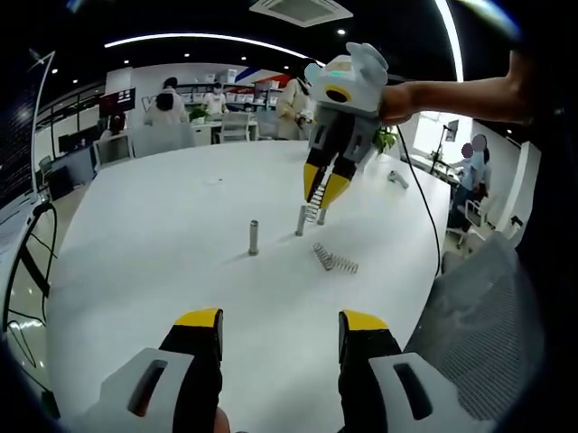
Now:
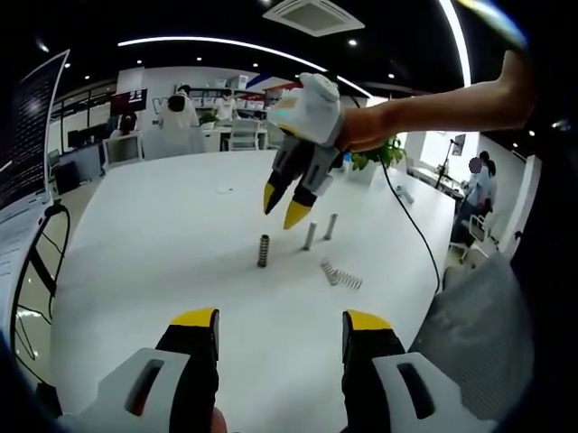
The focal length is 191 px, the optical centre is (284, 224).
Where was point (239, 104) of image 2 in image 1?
[229, 98]
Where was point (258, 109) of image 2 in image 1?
[248, 102]
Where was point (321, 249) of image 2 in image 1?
[314, 234]
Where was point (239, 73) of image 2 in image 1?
[228, 67]
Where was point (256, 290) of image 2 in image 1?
[246, 278]
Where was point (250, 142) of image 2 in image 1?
[241, 134]
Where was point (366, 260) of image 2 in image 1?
[361, 244]
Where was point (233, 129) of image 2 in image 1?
[223, 123]
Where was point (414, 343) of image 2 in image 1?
[417, 328]
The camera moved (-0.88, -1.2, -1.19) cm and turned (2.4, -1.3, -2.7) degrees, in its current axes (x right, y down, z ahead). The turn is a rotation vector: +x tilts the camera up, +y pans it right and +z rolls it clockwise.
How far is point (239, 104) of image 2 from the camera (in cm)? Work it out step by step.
Same point in image 1: (229, 98)
Lens distortion: too large to triangulate
Depth ≈ 475.3 cm
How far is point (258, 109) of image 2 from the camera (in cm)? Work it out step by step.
Same point in image 1: (248, 102)
Lens distortion: too large to triangulate
Depth ≈ 490.4 cm
